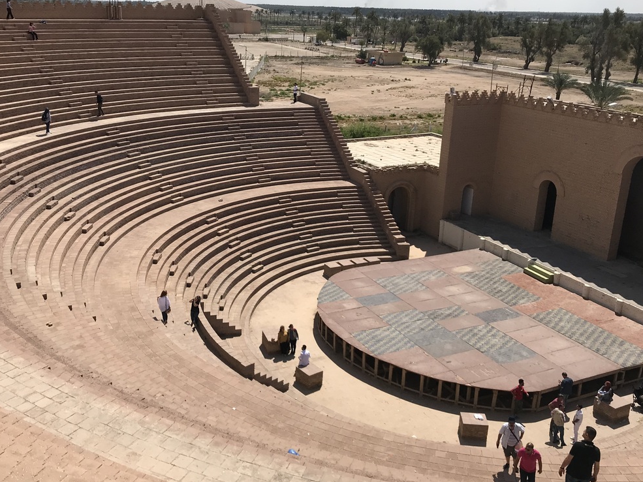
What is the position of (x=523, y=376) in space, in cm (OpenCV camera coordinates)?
(504, 338, 1629)

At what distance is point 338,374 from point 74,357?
8.13 metres

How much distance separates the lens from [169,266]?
18986 millimetres

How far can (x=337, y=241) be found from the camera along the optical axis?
24.6m

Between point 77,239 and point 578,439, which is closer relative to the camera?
point 578,439

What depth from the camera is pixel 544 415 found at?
1590cm

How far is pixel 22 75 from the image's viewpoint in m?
24.0

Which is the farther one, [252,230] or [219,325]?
[252,230]

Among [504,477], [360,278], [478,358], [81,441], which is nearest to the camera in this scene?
[81,441]

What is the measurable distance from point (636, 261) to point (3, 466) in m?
22.8

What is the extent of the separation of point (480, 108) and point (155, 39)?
1550cm

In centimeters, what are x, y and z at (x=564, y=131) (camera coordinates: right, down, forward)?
(927, -419, 2471)

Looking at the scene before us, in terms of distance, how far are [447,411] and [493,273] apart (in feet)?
25.7

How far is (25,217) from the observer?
16799 millimetres

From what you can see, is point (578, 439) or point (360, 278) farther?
point (360, 278)

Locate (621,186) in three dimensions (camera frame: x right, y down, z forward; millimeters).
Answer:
(10559, -1948, 23021)

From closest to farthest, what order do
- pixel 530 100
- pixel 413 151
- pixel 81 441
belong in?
1. pixel 81 441
2. pixel 530 100
3. pixel 413 151

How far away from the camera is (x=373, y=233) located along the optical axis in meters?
25.4

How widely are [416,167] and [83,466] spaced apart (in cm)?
2288

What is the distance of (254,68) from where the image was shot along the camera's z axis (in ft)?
157

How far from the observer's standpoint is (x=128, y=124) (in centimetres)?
2421

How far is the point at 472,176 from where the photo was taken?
91.1 ft

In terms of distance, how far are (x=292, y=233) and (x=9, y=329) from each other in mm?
14200
